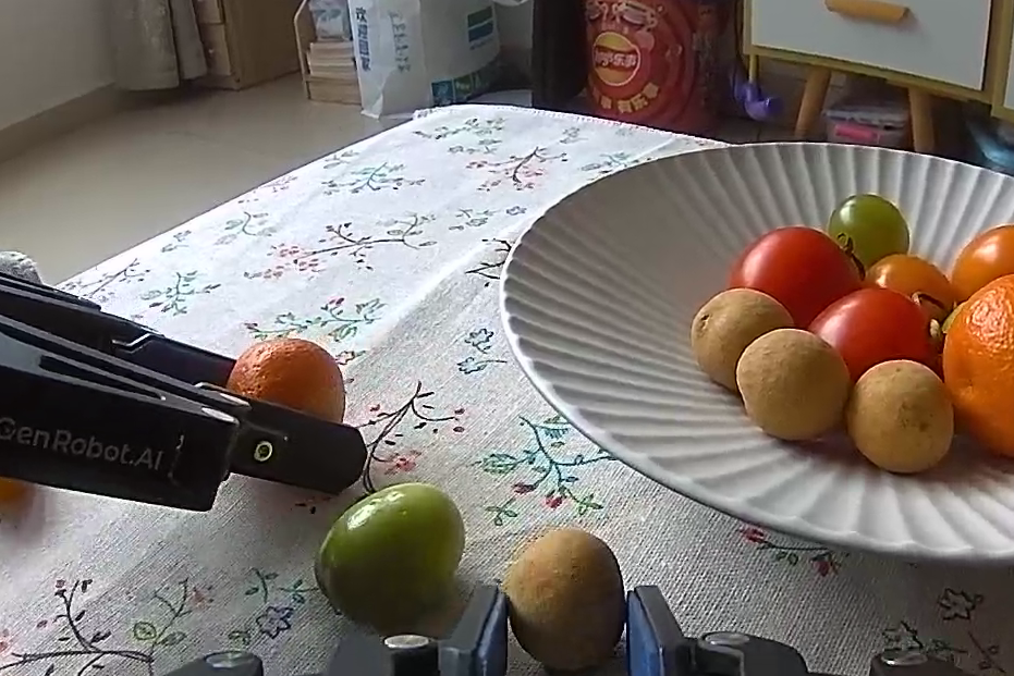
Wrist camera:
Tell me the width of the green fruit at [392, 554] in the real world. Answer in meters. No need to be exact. 0.03 m or so.
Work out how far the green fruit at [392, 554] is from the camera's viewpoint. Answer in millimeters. Close to 162 mm.
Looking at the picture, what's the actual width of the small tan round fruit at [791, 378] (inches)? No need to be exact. About 1 in, judging by the image.
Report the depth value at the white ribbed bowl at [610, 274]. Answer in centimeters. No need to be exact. Depth: 23 cm.
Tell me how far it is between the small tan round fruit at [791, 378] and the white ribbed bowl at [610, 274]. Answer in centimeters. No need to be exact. That's roughly 8 cm.
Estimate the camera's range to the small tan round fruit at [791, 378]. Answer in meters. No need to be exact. It's 0.17 m away.
